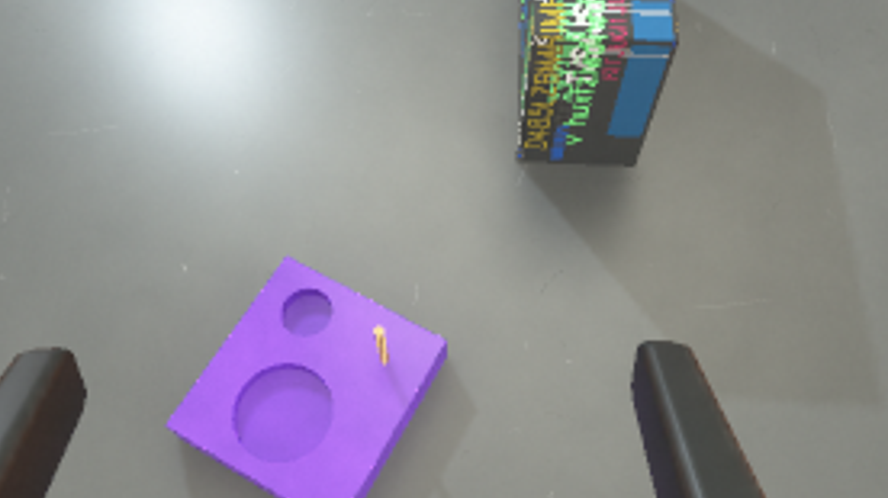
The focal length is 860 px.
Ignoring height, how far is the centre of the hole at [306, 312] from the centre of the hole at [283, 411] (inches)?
1.8
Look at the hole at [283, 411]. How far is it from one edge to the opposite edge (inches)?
1.7
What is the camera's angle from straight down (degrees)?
26
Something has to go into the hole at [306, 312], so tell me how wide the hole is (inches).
0.9
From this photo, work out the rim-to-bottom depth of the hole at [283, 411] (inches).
0.3
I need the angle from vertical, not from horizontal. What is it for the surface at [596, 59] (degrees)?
0
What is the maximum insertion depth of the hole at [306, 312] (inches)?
0.3
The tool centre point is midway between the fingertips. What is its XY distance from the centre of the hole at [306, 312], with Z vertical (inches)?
5.1
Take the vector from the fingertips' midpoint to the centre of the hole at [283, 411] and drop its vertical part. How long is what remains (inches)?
3.7
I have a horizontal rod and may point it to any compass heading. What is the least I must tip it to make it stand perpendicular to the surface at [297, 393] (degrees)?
89
